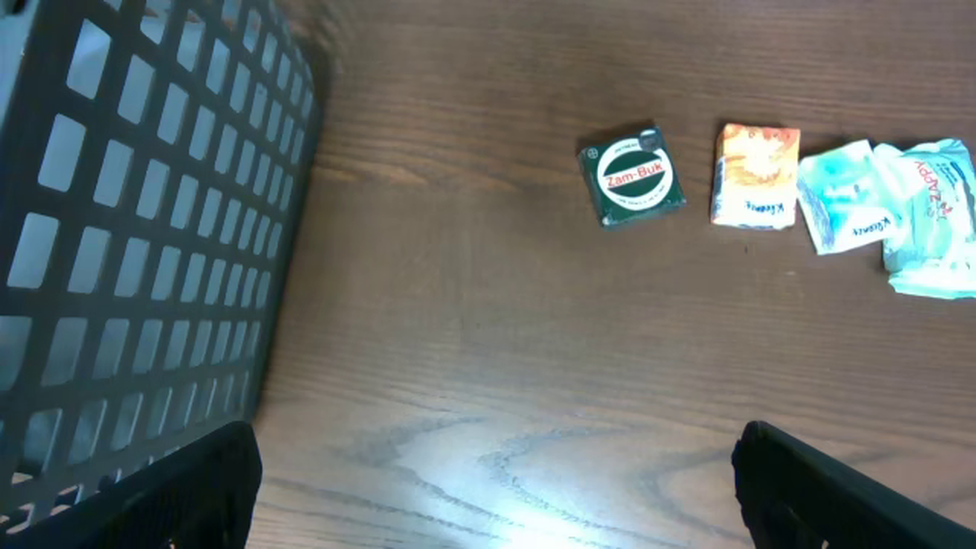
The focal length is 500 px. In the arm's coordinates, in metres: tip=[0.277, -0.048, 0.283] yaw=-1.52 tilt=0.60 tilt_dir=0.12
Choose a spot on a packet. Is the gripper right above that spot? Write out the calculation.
Packet: at (931, 252)
Going straight down, the gripper lands at: (506, 374)
Error right in the image ≈ 0.295 m
Error up in the image ≈ 0.090 m
Image right, in the arm's axes = (cos(yaw), sin(yaw)) = (cos(-1.52), sin(-1.52)) = (0.051, -0.999)
Image up, in the arm's axes = (-sin(yaw), cos(yaw)) = (0.999, 0.051)
Move = error right * image right + error up * image up = 0.295 * (0.051, -0.999) + 0.090 * (0.999, 0.051) = (0.105, -0.290) m
Goal = tip + move = (0.277, -0.048) + (0.105, -0.290) = (0.382, -0.338) m
Distance to move = sqrt(0.105^2 + (-0.290)^2) = 0.308 m
Lined up (within 0.02 m)? 0.308 >= 0.02, so no
